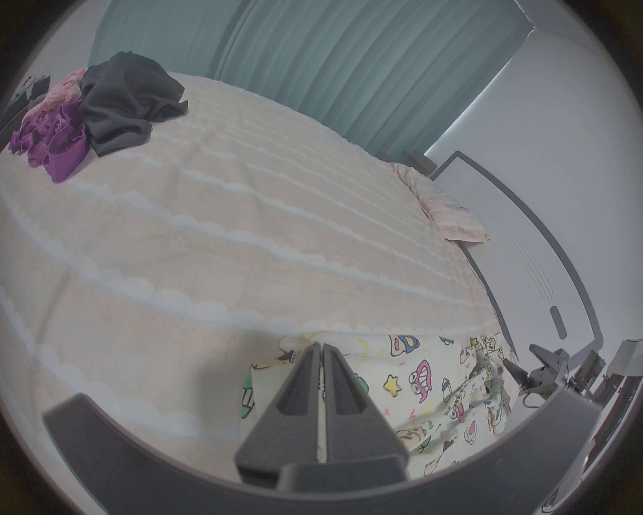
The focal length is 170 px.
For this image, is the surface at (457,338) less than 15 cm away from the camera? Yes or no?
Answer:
no
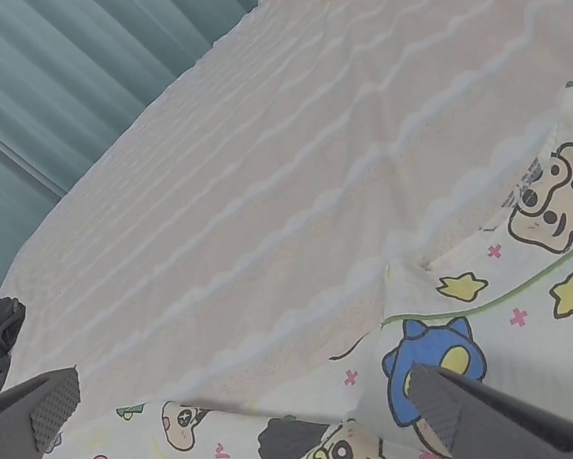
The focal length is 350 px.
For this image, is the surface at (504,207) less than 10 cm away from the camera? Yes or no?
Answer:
no
